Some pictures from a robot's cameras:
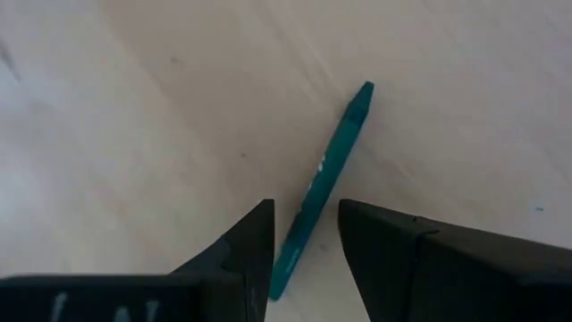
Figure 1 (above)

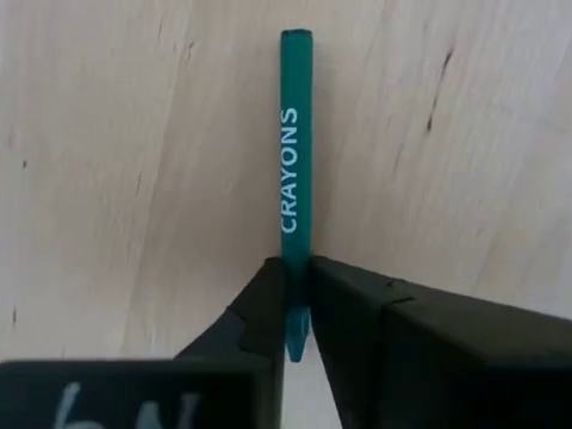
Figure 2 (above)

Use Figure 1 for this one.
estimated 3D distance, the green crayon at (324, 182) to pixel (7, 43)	6.4 in
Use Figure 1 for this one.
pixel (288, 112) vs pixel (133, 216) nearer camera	pixel (288, 112)
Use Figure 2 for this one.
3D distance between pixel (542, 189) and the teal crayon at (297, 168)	2.5 in
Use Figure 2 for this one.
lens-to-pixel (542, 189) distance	3.9 in
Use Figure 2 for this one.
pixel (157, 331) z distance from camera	4.2 in
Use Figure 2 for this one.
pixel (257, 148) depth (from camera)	3.8 in
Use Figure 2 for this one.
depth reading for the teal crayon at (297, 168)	3.5 in
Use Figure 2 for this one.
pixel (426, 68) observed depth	3.7 in
